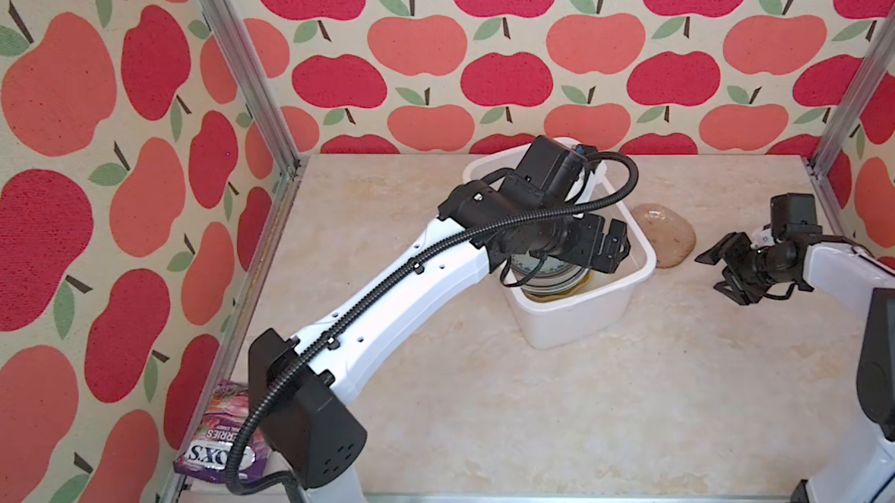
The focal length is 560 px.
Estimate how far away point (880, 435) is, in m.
0.535
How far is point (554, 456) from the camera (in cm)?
84.3
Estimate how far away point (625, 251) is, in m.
0.731
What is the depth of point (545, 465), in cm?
83.1
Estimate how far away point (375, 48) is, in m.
1.065
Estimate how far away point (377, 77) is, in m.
1.115
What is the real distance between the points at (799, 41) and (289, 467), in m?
1.070
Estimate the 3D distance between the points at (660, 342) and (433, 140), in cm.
64.6
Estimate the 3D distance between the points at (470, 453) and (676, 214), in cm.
59.5
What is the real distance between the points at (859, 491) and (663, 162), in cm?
76.2
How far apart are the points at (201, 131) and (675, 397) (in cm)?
90.8
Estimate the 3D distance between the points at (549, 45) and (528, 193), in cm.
57.4
